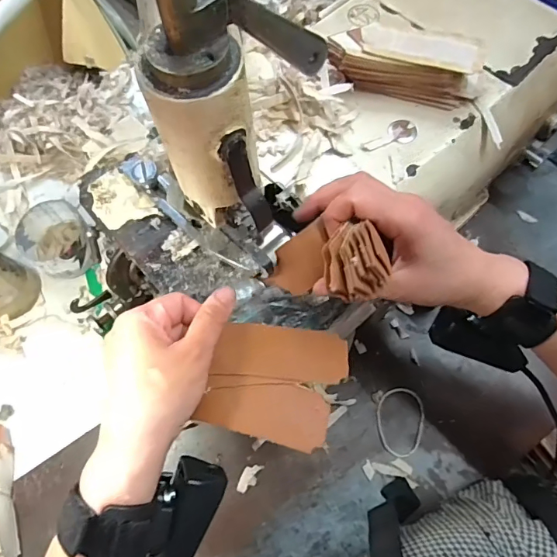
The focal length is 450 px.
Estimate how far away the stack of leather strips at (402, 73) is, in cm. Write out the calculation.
Edge pixels: (328, 50), (466, 89)
Actual size ≈ 12.3 cm
Apparent size = √((466 - 328)² + (89 - 50)²) = 143 px
Distance = focal length · actual size / apparent size = 450 · 12.3 / 143 = 38.7 cm
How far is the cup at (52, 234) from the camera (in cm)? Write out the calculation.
Edge pixels: (14, 239), (96, 239)
Actual size ≈ 8.7 cm
Apparent size = 96 - 14 = 82 px
Distance = focal length · actual size / apparent size = 450 · 8.7 / 82 = 47.7 cm
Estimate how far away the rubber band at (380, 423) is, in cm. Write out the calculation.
Edge pixels: (400, 387), (400, 459)
Actual size ≈ 6.8 cm
Apparent size = 459 - 387 = 72 px
Distance = focal length · actual size / apparent size = 450 · 6.8 / 72 = 42.5 cm
